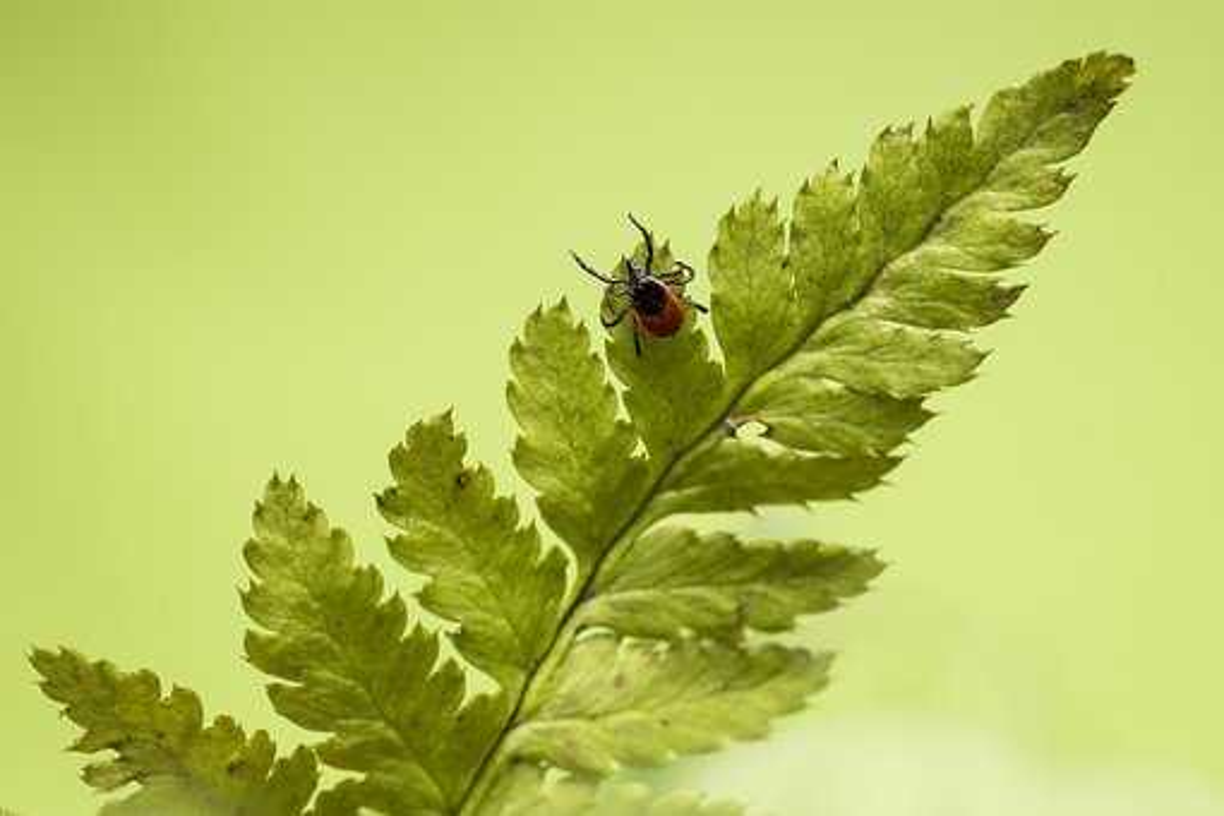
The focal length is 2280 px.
Prompt: What's the camera depth reading for the fern leaf near 661,702?
[A] 14.4 in
[B] 2.1 in
[C] 4.0 in
[D] 7.6 in
Response: [C] 4.0 in

Prompt: Tell me the distance between the camera and point 757,375.
[A] 41.8 in
[B] 8.9 in
[C] 19.3 in
[D] 4.1 in
Response: [D] 4.1 in

Prompt: Camera distance of point 951,195?
[A] 4.0 in
[B] 18.9 in
[C] 11.3 in
[D] 6.8 in
Response: [A] 4.0 in

Prompt: Checking: how far is the fern leaf near 661,702 from point 769,591?
Response: 0.3 in

Prompt: Let me know the depth of point 774,334.
[A] 2.8 in
[B] 8.7 in
[C] 4.1 in
[D] 6.0 in
Response: [C] 4.1 in

Prompt: Measure the straight-line distance from point 757,375 to point 951,195.
Response: 0.5 in

Prompt: Where along the depth axis is point 769,591, counting from the camera?
[A] 4.0 in
[B] 7.1 in
Response: [A] 4.0 in

